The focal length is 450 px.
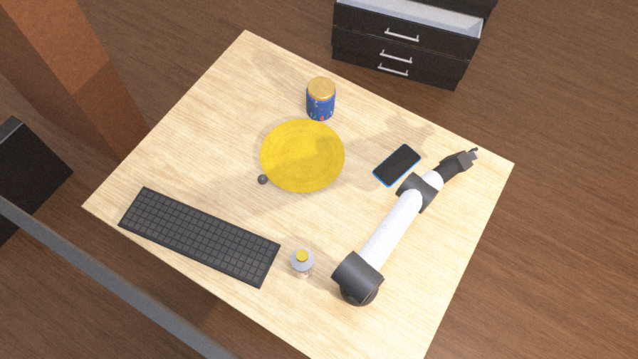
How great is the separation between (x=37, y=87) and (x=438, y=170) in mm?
1686

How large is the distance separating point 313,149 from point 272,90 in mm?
259

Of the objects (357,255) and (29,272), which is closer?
(357,255)

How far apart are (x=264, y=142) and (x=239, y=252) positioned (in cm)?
34.7

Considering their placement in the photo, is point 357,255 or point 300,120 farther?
point 300,120

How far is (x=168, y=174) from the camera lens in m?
1.304

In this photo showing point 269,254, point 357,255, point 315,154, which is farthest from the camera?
point 315,154

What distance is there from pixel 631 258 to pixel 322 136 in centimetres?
170.2

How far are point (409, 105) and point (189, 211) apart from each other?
1554 millimetres

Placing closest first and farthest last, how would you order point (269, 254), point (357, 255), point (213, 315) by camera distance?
1. point (357, 255)
2. point (269, 254)
3. point (213, 315)

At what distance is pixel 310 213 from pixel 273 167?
0.589 ft

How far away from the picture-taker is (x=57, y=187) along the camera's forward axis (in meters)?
2.154

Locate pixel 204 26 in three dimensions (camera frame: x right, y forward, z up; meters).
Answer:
(-0.680, 2.651, 0.909)

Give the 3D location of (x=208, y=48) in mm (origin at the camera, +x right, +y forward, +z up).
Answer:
(-637, 2580, 761)

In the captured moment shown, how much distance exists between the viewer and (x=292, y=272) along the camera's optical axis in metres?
1.174

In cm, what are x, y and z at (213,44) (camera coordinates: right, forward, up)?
(-61.6, 259.2, 78.5)

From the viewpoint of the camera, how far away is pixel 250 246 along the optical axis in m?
1.199

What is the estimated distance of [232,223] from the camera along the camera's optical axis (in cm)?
124.4

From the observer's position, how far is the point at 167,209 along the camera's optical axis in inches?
48.90

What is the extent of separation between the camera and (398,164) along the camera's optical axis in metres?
1.331

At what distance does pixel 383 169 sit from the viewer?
1.322m

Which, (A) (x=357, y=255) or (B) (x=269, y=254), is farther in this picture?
(B) (x=269, y=254)

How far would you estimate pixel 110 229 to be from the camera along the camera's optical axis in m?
2.082
